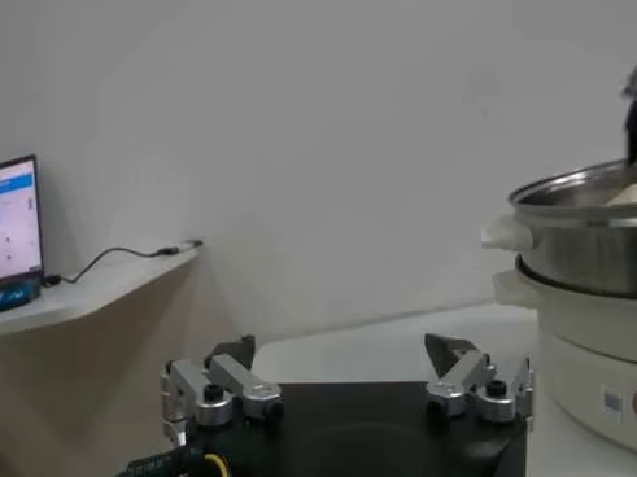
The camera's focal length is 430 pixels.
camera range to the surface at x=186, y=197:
79.9 cm.
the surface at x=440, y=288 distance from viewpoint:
76.5 cm.
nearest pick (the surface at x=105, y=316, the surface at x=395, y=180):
The surface at x=395, y=180.
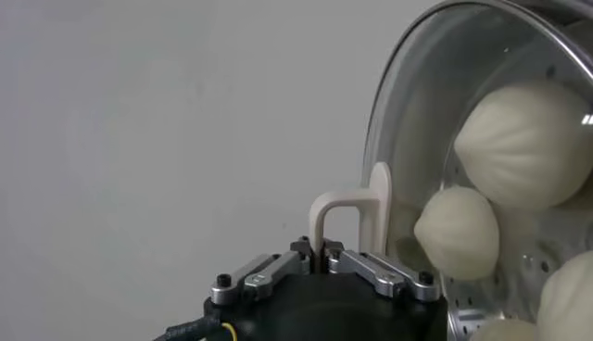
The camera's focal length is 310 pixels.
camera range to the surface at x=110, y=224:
51.6 cm.
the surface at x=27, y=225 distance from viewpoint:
51.2 cm.
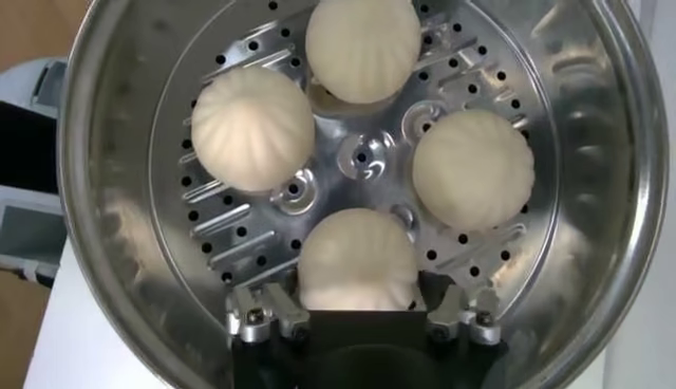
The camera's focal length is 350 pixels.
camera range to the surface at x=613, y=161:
18.4 cm.
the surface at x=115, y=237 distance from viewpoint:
17.8 cm.
